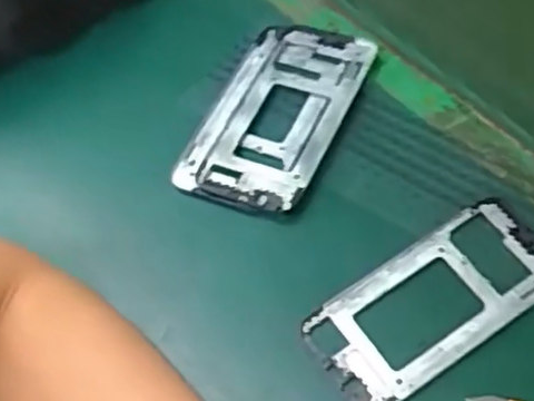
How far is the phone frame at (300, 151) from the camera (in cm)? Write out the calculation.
Edges: (324, 30), (225, 203)
Real size ≈ 14.0 cm
Size in the image = sqrt((324 - 225)^2 + (203 - 30)^2) = 199 px
Focal length ≈ 710 px
Depth = focal length * real size / size in the image = 710 * 14.0 / 199 = 49.9 cm
